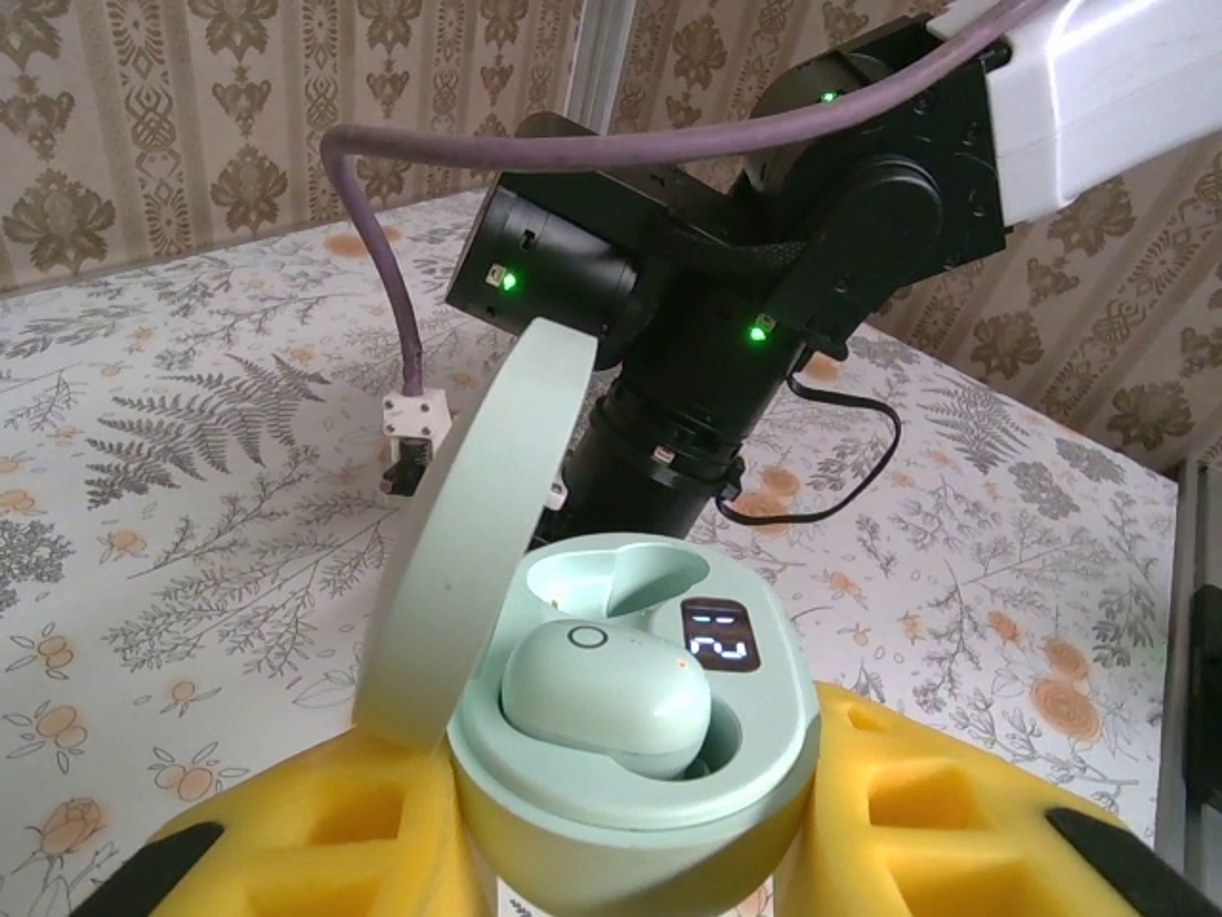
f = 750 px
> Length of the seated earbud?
approximately 2.0 cm
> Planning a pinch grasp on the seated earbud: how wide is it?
approximately 1.3 cm
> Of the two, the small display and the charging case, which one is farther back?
the small display
